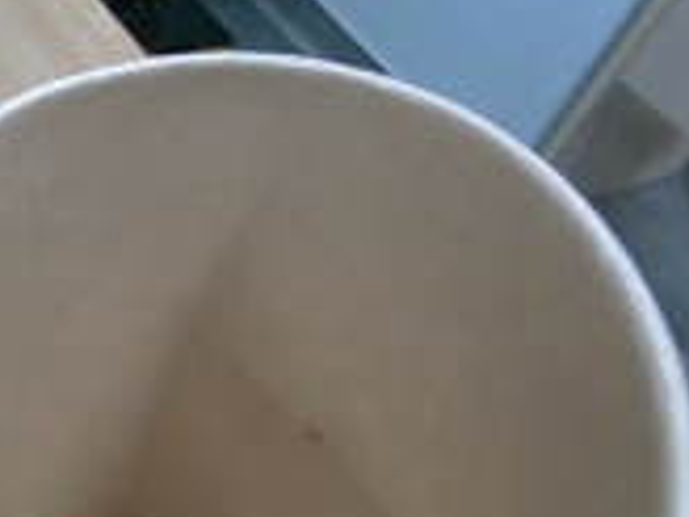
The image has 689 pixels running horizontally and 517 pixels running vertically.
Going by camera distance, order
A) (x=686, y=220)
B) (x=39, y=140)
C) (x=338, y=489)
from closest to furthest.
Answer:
1. (x=39, y=140)
2. (x=338, y=489)
3. (x=686, y=220)

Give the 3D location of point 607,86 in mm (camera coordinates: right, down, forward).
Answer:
(387, -259, 1556)

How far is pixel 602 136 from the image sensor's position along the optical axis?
1695 millimetres

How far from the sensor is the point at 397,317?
0.114 metres

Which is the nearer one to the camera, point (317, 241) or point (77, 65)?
point (317, 241)

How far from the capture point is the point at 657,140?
1.868 m

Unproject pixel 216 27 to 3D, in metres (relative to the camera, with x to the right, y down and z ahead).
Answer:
(-0.257, -0.453, 1.831)

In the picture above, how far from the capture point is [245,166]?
10.5cm

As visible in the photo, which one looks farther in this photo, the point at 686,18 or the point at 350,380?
the point at 686,18

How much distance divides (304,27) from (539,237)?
74.88 inches

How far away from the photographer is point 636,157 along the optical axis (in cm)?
187.6

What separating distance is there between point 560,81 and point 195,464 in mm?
1511

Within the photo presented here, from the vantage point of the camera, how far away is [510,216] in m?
0.094

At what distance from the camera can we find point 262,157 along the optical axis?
0.342 feet

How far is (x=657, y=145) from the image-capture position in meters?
1.894

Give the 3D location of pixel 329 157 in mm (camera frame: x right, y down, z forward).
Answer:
(-2, -11, 102)

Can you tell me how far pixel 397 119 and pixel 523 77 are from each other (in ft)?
5.197

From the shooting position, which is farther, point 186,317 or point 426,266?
point 186,317

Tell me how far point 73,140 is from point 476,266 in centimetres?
4.3

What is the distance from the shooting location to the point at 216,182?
0.107 metres

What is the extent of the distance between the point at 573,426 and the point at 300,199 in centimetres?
3.9

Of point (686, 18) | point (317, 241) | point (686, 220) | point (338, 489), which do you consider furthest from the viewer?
point (686, 220)

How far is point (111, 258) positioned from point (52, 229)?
0.013 m
